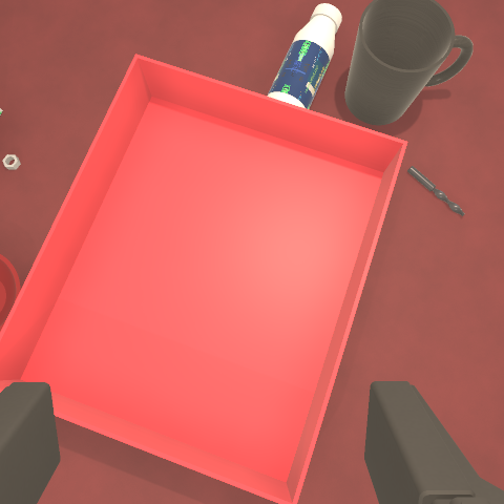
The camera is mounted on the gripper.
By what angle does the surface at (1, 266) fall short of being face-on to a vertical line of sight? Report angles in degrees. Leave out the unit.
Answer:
46
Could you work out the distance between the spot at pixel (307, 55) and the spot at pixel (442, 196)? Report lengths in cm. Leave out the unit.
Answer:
18.7
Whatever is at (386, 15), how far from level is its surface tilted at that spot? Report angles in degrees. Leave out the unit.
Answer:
86
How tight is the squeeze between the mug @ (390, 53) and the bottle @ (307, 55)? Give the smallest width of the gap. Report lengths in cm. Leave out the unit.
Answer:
2.2
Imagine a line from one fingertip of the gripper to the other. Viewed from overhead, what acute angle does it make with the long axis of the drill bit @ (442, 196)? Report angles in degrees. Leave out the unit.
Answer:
45
